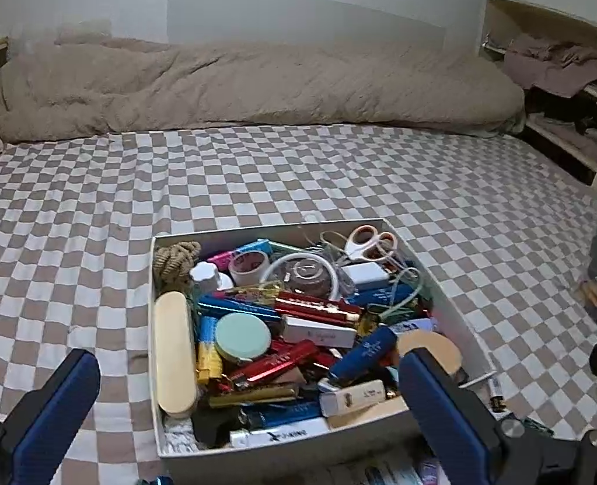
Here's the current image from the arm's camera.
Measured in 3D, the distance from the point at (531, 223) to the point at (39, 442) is 0.964 m.
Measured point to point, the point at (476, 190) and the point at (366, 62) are 0.558 m apart.
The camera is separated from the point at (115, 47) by 0.862 m.
